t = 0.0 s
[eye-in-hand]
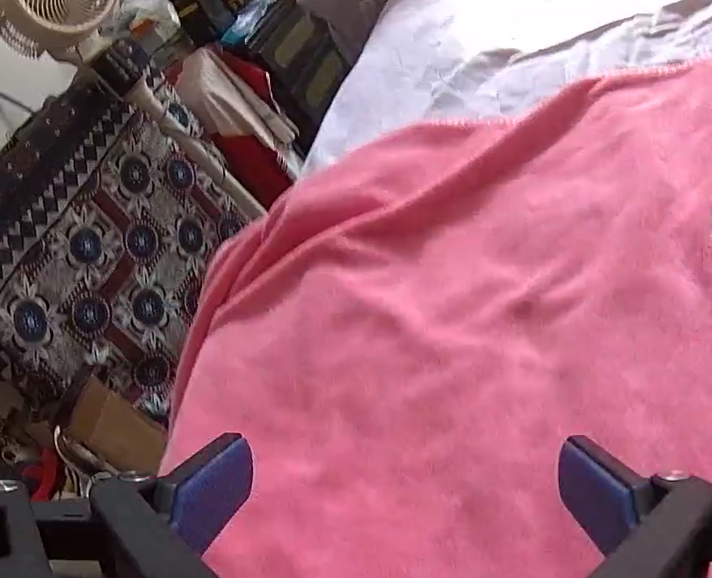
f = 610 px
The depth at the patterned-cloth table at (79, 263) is 45.1 inches.
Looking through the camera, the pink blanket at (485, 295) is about 11.1 inches away.
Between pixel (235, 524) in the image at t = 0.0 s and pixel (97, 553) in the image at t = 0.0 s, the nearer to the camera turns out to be pixel (97, 553) in the image at t = 0.0 s.
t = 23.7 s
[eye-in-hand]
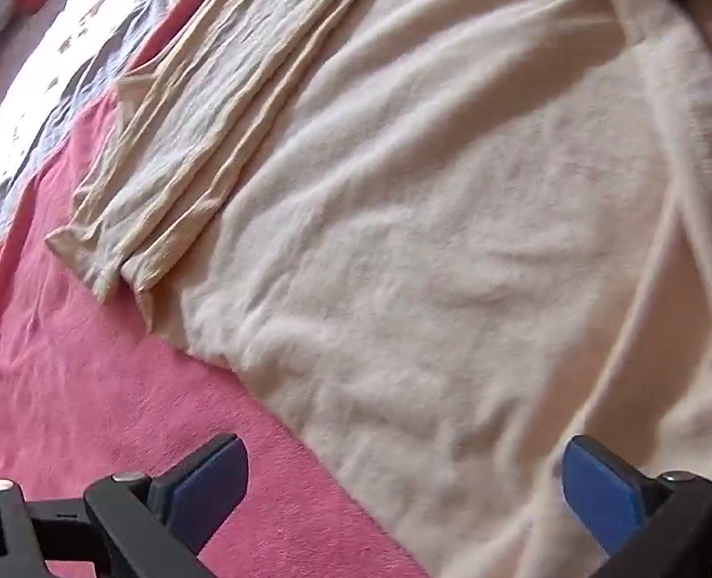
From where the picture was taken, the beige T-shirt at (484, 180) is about 9.4 inches away.
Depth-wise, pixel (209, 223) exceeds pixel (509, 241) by 4.3 inches.
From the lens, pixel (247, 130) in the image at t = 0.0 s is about 59.4 inches away.
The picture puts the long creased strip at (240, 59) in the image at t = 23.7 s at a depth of 14.2 inches.
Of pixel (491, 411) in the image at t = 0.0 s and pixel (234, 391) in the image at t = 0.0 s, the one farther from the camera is pixel (234, 391) in the image at t = 0.0 s.
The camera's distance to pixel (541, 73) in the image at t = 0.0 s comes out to 15.6 inches.
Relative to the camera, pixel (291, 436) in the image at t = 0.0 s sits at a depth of 11.1 inches.
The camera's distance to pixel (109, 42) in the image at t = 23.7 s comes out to 21.3 inches.
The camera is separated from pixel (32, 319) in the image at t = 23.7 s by 18.0 inches.
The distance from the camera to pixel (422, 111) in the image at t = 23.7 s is 10.4 inches.
